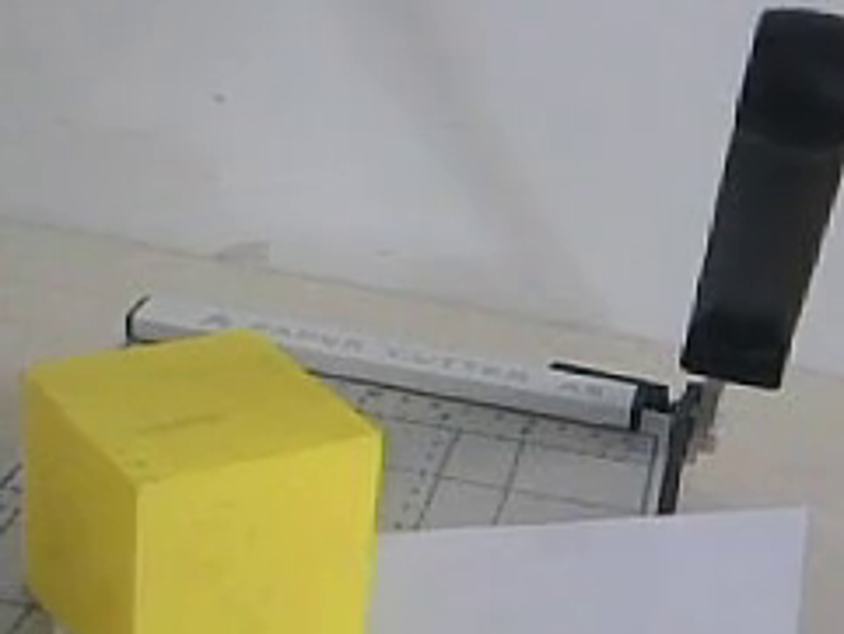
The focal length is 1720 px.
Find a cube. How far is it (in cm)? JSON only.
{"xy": [201, 478], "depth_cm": 36.2}
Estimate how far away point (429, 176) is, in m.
0.675
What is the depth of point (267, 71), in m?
0.666
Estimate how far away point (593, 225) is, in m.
0.672
